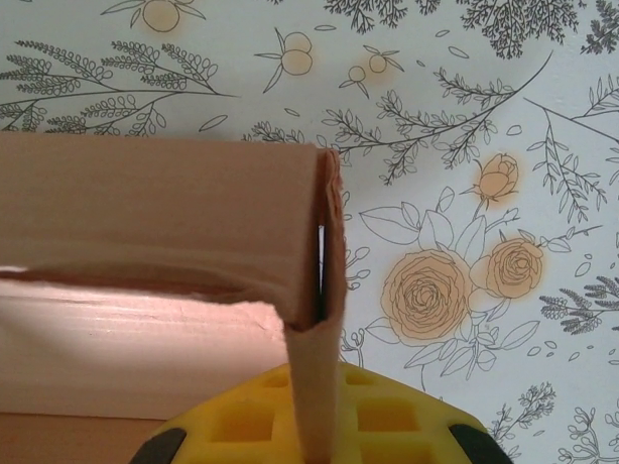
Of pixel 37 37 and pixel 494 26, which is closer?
pixel 37 37

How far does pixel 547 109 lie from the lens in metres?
0.161

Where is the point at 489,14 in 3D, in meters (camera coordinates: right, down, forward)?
(0.070, -0.085, 0.152)

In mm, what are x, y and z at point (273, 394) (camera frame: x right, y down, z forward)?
(-7, 31, 74)

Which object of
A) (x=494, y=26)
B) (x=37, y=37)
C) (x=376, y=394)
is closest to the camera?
(x=376, y=394)

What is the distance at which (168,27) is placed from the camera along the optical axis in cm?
13.3

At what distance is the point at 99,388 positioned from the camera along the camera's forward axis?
0.424 feet

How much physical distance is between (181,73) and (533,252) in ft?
0.516

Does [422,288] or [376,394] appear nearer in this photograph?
[376,394]

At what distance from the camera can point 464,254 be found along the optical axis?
16.2cm

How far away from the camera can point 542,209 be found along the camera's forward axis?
166 millimetres

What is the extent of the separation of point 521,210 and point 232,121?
0.403ft

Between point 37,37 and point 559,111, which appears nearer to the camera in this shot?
point 37,37

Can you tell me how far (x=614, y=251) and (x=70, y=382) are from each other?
224 millimetres

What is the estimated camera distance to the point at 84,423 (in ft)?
0.440

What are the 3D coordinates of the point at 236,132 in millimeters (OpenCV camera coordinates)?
(-26, -35, 141)

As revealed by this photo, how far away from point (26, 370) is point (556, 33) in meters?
0.230

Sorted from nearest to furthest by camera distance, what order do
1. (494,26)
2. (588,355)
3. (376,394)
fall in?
(376,394) < (494,26) < (588,355)

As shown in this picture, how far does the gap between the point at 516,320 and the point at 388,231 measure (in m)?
0.072

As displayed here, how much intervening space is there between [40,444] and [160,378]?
46mm

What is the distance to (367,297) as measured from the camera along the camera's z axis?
0.157 metres

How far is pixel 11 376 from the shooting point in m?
0.126

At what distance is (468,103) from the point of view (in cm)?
15.4
